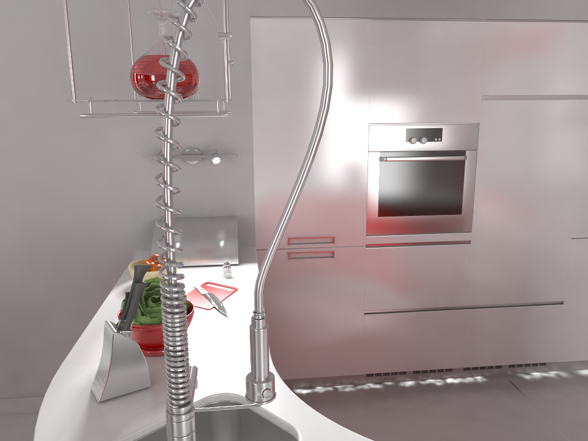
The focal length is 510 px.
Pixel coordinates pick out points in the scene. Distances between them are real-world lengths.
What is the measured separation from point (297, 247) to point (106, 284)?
3.35ft

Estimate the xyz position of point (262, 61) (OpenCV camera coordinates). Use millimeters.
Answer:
(-157, -783, 2511)

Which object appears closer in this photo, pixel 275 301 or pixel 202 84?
pixel 202 84

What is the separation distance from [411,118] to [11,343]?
2407 millimetres

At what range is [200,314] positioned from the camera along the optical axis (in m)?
1.83

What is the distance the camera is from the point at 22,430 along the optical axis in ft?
8.55

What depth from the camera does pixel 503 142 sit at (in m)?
2.74

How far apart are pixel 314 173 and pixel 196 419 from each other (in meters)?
1.60

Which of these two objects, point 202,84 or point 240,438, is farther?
point 202,84

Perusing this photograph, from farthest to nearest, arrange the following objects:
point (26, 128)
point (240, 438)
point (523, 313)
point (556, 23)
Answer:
point (523, 313) > point (556, 23) > point (26, 128) > point (240, 438)

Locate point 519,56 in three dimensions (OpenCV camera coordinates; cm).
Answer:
(117, -85, 265)

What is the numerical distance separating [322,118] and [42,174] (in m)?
2.24

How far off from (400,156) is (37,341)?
2155 mm

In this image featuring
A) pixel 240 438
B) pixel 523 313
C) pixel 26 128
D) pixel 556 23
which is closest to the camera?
pixel 240 438

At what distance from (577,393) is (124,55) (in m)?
3.04

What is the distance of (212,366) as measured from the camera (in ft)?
4.80

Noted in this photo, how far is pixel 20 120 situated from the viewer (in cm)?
245

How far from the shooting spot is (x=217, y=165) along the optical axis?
8.52 ft

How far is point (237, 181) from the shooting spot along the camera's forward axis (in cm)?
262

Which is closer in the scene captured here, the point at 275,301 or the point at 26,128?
the point at 26,128

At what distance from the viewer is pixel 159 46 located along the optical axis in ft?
5.07

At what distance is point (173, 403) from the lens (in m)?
0.72

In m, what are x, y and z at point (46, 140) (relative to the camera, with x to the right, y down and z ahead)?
(-1.21, -0.39, 2.48)
